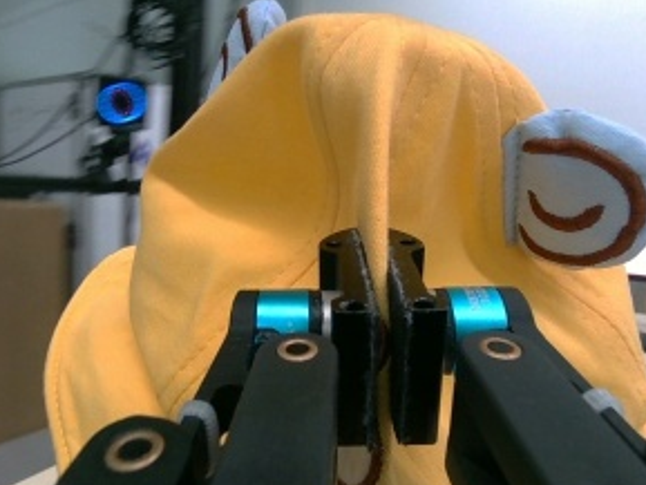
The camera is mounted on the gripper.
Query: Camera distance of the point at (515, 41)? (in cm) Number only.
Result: 225.9
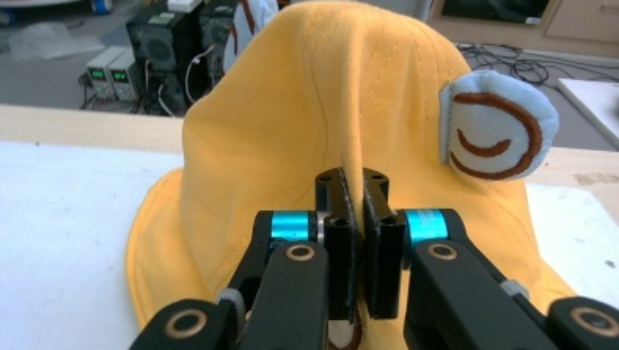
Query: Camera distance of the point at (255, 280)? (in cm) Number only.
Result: 7.1
